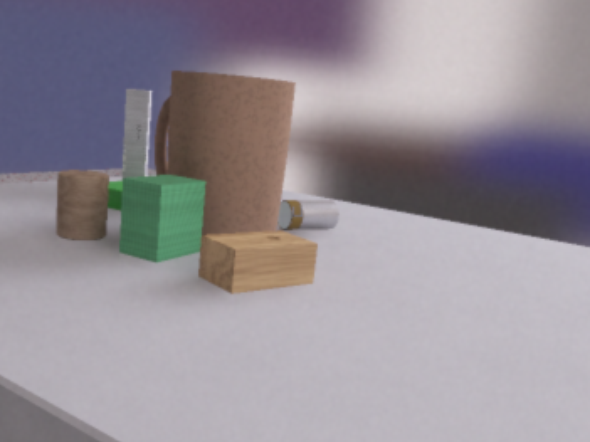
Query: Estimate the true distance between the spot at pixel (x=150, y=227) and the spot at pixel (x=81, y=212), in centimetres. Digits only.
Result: 6.4
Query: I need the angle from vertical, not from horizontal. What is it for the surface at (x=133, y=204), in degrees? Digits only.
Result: 0
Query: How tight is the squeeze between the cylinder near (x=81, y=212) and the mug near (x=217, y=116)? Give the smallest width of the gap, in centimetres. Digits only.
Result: 4.4
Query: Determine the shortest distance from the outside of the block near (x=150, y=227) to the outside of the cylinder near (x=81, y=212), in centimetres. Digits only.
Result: 3.3
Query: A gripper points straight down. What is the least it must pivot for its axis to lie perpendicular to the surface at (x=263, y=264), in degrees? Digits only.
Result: 90
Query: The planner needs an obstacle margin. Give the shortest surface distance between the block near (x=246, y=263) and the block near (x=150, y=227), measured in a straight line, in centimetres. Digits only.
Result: 3.6
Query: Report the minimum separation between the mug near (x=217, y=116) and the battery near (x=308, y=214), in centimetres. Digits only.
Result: 2.6
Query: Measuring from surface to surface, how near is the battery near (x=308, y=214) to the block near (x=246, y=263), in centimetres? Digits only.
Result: 12.1
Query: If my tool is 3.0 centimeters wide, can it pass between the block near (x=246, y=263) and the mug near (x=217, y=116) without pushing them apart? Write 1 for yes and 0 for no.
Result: 1
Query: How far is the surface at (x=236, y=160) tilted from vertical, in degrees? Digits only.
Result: 2
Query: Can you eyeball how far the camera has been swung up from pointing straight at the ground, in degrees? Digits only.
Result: 80
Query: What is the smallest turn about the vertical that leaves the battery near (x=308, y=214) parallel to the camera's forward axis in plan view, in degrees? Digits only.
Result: 55
